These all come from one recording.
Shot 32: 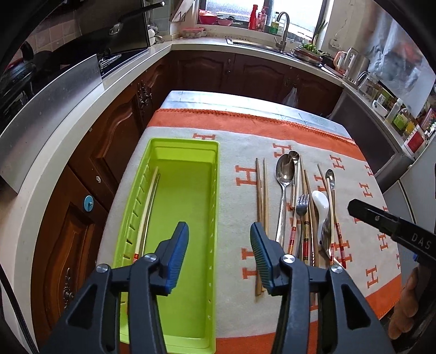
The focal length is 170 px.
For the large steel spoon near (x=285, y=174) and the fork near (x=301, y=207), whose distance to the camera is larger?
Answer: The large steel spoon
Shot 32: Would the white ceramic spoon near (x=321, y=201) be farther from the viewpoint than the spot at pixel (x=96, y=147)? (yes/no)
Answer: No
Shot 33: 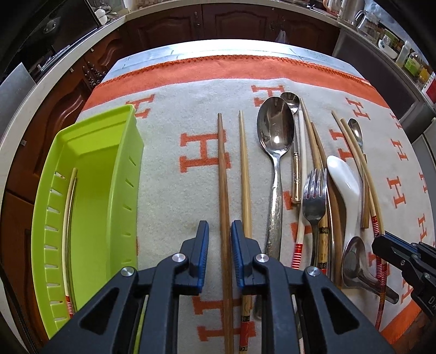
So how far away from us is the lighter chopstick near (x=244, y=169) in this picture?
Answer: Approximately 14.4 centimeters
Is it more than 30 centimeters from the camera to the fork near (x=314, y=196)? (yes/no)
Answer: No
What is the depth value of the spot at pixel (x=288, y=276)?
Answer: Approximately 6.8 centimeters
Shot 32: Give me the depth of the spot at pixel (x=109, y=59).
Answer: Approximately 42.0 centimeters
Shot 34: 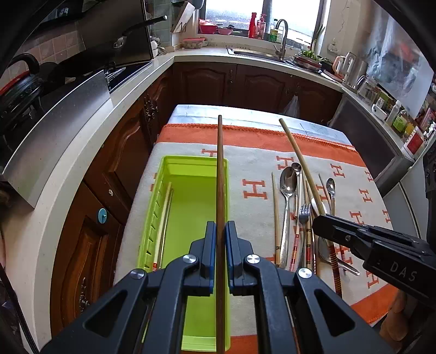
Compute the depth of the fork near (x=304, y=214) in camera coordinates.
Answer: Approximately 27.2 centimeters
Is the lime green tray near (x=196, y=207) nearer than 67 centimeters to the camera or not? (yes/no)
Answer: Yes
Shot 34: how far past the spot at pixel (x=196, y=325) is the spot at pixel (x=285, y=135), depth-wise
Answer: Approximately 26.2 centimeters
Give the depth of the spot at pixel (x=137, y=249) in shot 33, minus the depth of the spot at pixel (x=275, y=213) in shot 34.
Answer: -16.4 centimeters
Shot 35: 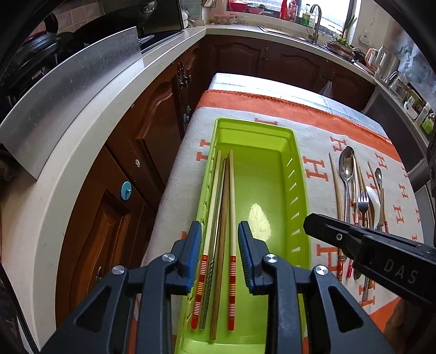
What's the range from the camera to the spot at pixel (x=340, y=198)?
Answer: Approximately 21.6 centimeters
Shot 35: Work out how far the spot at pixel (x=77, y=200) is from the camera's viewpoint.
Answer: Approximately 16.5 centimeters
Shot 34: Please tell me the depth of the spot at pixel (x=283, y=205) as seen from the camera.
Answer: Approximately 30.0 centimeters
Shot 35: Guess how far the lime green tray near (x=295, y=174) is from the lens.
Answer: Approximately 20.1 centimeters
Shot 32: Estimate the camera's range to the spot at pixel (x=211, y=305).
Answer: Approximately 14.3 centimeters
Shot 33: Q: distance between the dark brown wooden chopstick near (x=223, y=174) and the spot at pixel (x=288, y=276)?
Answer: Approximately 9.7 centimeters
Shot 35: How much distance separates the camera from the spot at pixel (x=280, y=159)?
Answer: Approximately 25.0 centimeters
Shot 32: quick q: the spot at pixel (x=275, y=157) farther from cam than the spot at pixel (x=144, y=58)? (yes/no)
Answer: No
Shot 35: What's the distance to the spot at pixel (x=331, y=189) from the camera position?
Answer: Approximately 22.9 centimeters
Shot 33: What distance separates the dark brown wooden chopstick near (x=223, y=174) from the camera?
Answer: Approximately 14.3 centimeters
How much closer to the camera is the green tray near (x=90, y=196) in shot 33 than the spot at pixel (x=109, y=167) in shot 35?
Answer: 9.4 centimeters
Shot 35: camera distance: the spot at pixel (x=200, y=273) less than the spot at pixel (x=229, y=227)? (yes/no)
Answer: Yes
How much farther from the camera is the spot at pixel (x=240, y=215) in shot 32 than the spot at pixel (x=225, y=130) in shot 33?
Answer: 8.7 centimeters
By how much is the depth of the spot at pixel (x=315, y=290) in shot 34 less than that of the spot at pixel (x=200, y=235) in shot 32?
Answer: 17.2 centimeters
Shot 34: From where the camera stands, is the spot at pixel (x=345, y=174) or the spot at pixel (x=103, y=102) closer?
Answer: The spot at pixel (x=103, y=102)
